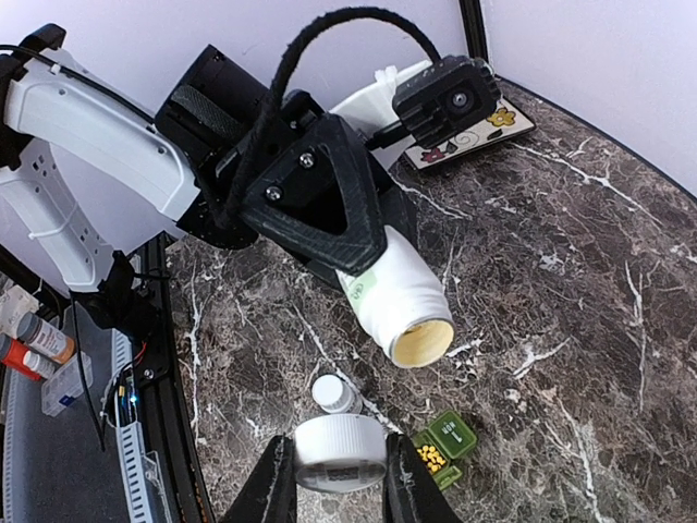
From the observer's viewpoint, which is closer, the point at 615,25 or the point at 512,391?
the point at 512,391

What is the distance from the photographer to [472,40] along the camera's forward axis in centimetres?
63.3

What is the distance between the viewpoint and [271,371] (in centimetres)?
41.1

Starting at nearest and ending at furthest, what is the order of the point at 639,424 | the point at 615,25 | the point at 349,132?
the point at 349,132, the point at 639,424, the point at 615,25

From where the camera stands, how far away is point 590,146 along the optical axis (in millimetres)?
447

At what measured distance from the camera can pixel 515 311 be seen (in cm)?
35.7

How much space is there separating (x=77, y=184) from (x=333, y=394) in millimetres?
558

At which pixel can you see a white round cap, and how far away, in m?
[340,447], 0.079 m

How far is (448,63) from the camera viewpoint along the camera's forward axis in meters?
0.163

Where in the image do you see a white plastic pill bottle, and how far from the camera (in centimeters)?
(398, 300), 10.9 centimeters

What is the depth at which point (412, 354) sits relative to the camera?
11.0 centimetres

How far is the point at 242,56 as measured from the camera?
1.694ft

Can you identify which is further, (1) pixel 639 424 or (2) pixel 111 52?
(2) pixel 111 52

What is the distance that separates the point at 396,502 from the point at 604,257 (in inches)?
16.14

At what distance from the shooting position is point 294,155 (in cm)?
16.4

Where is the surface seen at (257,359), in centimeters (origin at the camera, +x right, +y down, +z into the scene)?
(-9.5, 11.5, 42.6)

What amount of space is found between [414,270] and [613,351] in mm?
316

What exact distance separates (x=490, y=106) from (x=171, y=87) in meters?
0.508

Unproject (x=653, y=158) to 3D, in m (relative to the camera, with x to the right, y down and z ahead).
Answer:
(0.462, -0.152, 0.395)
